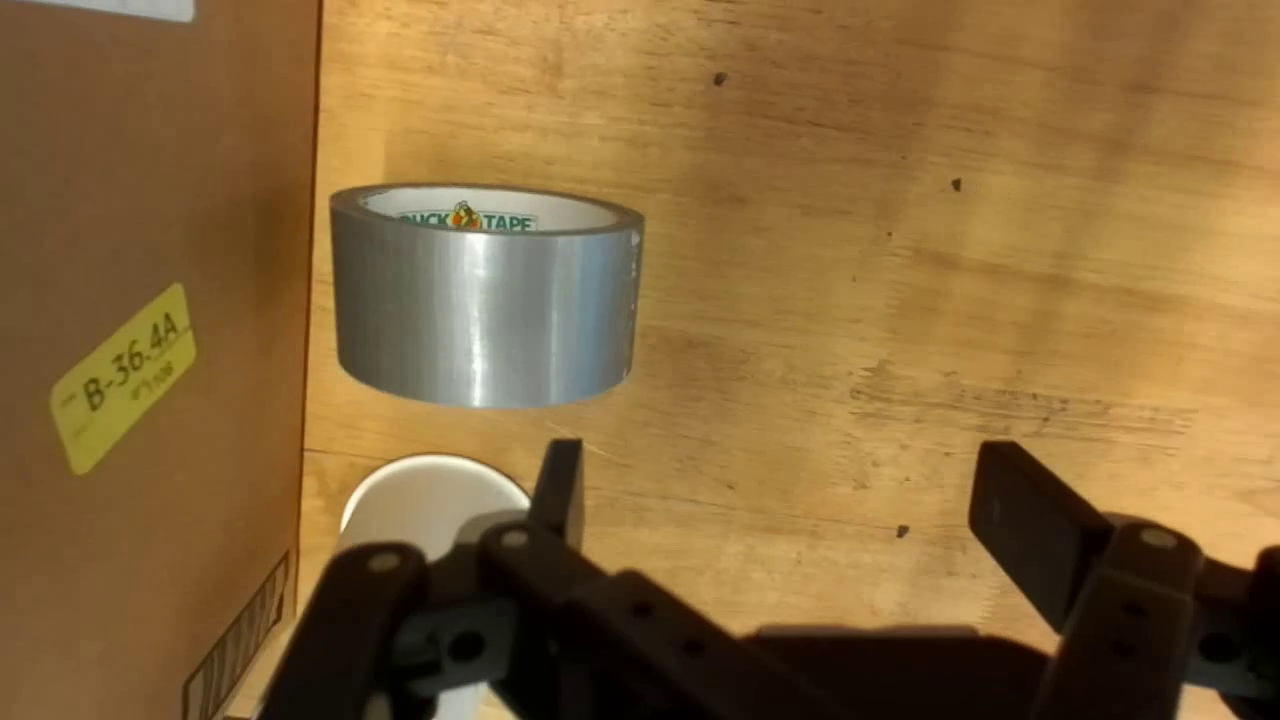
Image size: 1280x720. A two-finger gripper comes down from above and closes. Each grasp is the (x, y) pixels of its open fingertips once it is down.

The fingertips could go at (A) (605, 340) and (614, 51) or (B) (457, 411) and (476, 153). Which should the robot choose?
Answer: B

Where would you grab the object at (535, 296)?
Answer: [[492, 152], [508, 416]]

